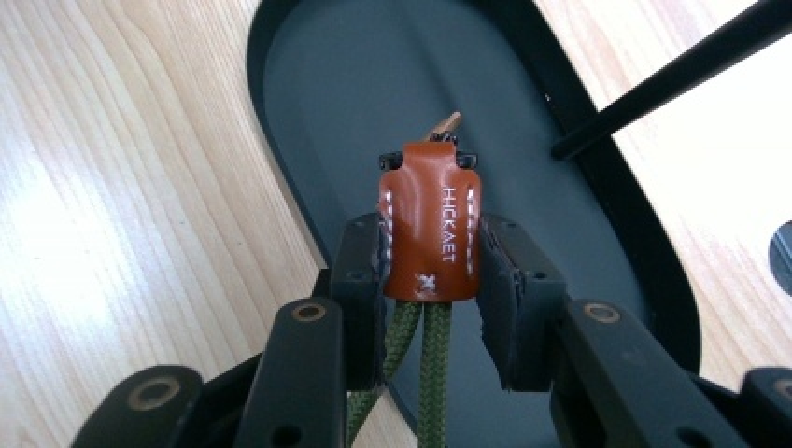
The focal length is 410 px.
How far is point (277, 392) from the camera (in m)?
0.052
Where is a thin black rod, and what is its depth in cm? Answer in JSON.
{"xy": [761, 25], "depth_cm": 10.7}
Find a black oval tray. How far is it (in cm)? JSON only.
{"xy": [367, 68], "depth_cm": 22.8}
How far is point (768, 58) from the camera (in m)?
0.247
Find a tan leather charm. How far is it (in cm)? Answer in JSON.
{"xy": [430, 191], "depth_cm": 8.9}
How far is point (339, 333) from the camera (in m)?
0.064
